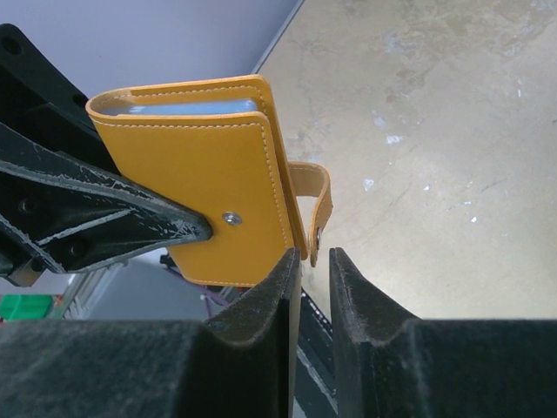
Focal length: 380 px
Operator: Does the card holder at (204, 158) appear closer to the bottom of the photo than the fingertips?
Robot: no
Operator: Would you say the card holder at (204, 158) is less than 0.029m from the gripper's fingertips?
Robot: no
